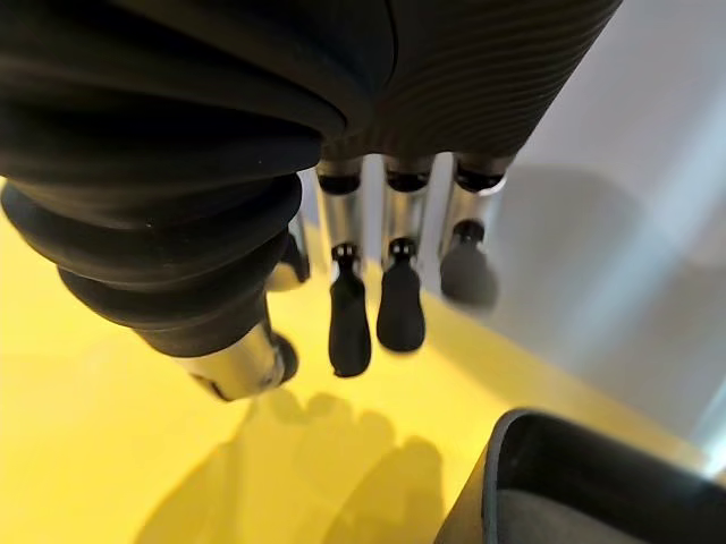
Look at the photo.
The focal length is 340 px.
Query: From the black plastic housing seen at (567, 486), how far is the point at (605, 515)? (in mm) Number only.
Result: 21
Query: What's the distance between the point at (412, 58) and the point at (397, 68)? (in mm) Number only.
Result: 3
Query: Please report how much more distance separates the camera from the black plastic housing seen at (567, 486) than from the point at (234, 211). (in mm) Number only.
Result: 103
Query: For the log: distance between the point at (422, 198) and the point at (254, 331)? (in mm) Number only.
Result: 92
Query: Give me the range from the camera to the point at (412, 58). (in mm) Number only.
Result: 60
Query: Say the depth of the point at (397, 68). (in mm) Number only.
Result: 62
